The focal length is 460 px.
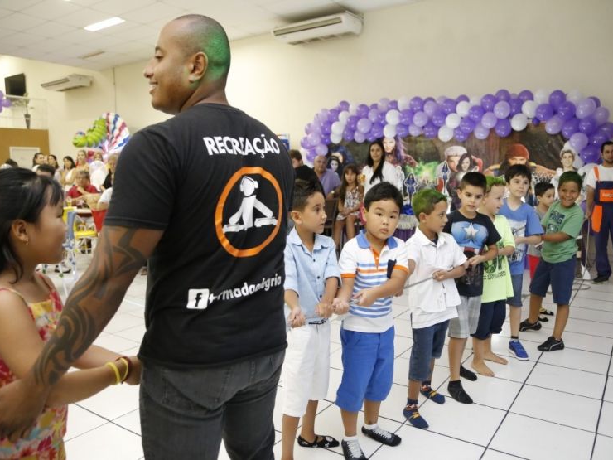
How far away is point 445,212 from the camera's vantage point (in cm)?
234

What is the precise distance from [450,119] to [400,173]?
0.98m

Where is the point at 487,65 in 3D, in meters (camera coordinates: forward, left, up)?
(6.29, -2.48, 2.24)

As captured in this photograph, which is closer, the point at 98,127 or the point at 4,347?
the point at 4,347

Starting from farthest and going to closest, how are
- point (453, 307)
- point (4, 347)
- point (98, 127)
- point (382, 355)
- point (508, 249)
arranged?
point (98, 127) > point (508, 249) > point (453, 307) > point (382, 355) > point (4, 347)

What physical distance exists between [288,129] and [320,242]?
6721 millimetres

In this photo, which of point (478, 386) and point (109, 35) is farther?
point (109, 35)

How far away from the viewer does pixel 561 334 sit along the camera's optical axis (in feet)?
10.9

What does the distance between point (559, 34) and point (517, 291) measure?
13.8ft

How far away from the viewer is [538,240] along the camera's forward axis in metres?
3.16

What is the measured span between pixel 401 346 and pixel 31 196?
286 cm

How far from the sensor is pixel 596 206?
17.4 feet

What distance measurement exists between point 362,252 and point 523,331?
7.80 feet

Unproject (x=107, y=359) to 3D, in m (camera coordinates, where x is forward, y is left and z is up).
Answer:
(1.14, 0.49, -0.32)

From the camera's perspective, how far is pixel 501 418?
2.38m

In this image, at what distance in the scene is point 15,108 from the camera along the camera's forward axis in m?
13.2

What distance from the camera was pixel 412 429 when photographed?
7.53 ft

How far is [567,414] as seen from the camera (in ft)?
7.94

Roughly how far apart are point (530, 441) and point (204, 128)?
2.15 meters

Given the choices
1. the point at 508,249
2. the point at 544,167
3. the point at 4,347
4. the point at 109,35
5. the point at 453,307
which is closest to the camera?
the point at 4,347

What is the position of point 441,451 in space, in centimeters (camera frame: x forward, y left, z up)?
(211, -62, -101)

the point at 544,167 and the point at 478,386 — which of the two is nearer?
the point at 478,386

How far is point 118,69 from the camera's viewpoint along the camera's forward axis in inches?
438
